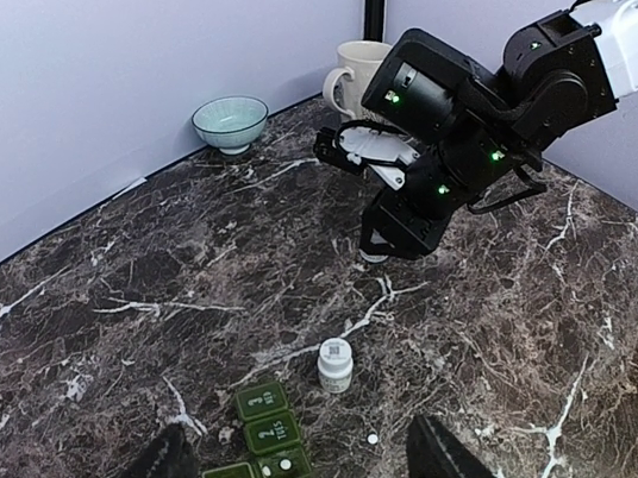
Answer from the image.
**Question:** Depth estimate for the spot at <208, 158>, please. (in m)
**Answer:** About 0.590 meters

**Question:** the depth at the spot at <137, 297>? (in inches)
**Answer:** About 16.2 inches

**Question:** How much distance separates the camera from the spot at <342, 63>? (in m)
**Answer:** About 0.539 meters

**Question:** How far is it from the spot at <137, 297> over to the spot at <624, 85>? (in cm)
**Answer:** About 47.7 centimeters

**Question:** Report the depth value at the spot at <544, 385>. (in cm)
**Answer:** About 33.6 centimeters

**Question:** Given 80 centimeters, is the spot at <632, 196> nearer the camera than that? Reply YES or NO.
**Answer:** YES

